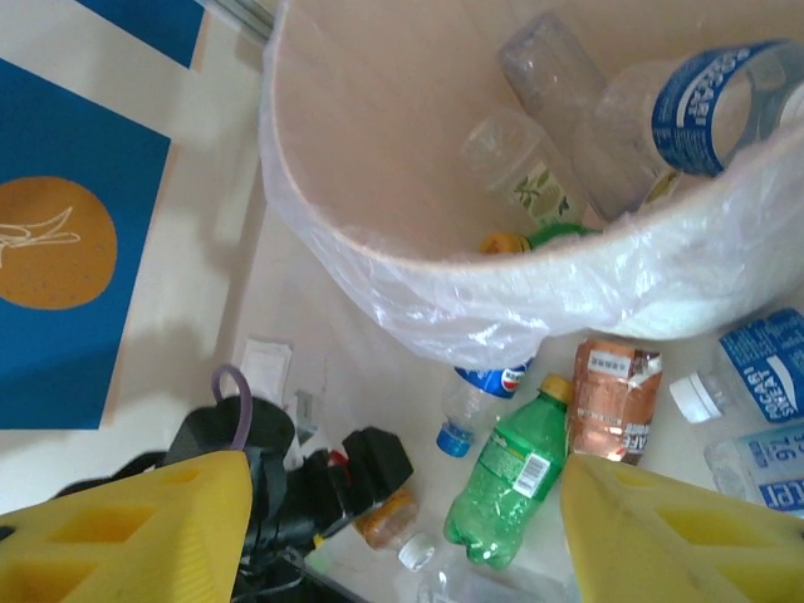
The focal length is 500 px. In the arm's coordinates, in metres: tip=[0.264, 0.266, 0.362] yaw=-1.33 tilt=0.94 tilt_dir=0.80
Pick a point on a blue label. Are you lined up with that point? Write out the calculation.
Blue label: pixel (685, 106)
Spot straight below the gripper: (680, 455)
Gap right in the image: about 0.049 m
Gap up in the image: about 0.164 m
Image right, in the arm's axes = (cos(yaw), sin(yaw)) = (cos(-1.33), sin(-1.33)) = (0.238, -0.971)
Image up, in the arm's axes = (-sin(yaw), cos(yaw)) = (0.971, 0.238)
Move = gap right * image right + gap up * image up = 0.049 * (0.238, -0.971) + 0.164 * (0.971, 0.238) = (0.171, -0.009) m
Goal = tip + move = (0.264, 0.266) + (0.171, -0.009) = (0.435, 0.257) m
Distance to move = sqrt(0.171^2 + (-0.009)^2) = 0.171 m
Lined up (within 0.02 m)? 0.171 >= 0.02, so no
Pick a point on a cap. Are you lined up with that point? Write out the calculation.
Cap: pixel (694, 401)
Spot straight below the gripper: (680, 455)
Gap right in the image: about 0.018 m
Gap up in the image: about 0.036 m
Image right, in the arm's axes = (cos(yaw), sin(yaw)) = (cos(-1.33), sin(-1.33)) = (0.238, -0.971)
Image up, in the arm's axes = (-sin(yaw), cos(yaw)) = (0.971, 0.238)
Move = gap right * image right + gap up * image up = 0.018 * (0.238, -0.971) + 0.036 * (0.971, 0.238) = (0.039, -0.009) m
Goal = tip + move = (0.264, 0.266) + (0.039, -0.009) = (0.303, 0.257) m
Distance to move = sqrt(0.039^2 + (-0.009)^2) = 0.040 m
Lined up (within 0.02 m)? 0.040 >= 0.02, so no
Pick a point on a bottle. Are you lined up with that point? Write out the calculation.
Bottle: pixel (520, 464)
Spot straight below the gripper: (680, 455)
Gap right in the image: about -0.104 m
Gap up in the image: about -0.006 m
Image right, in the arm's axes = (cos(yaw), sin(yaw)) = (cos(-1.33), sin(-1.33)) = (0.238, -0.971)
Image up, in the arm's axes = (-sin(yaw), cos(yaw)) = (0.971, 0.238)
Move = gap right * image right + gap up * image up = -0.104 * (0.238, -0.971) + (-0.006) * (0.971, 0.238) = (-0.031, 0.100) m
Goal = tip + move = (0.264, 0.266) + (-0.031, 0.100) = (0.233, 0.366) m
Distance to move = sqrt((-0.031)^2 + 0.100^2) = 0.105 m
Lined up (within 0.02 m)? 0.105 >= 0.02, so no
